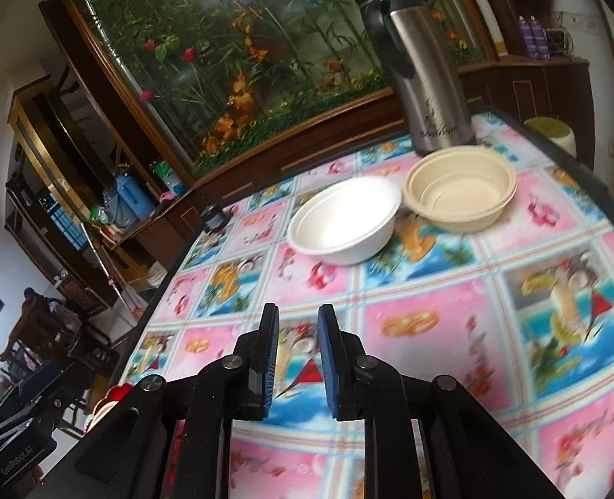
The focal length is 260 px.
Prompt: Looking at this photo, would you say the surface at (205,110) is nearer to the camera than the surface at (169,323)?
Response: No.

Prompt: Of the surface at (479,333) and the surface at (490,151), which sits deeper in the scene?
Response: The surface at (490,151).

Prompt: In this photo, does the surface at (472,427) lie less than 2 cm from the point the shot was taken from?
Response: No.

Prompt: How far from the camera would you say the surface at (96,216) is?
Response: 150.7 cm.

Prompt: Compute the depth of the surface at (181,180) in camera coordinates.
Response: 135.8 cm.

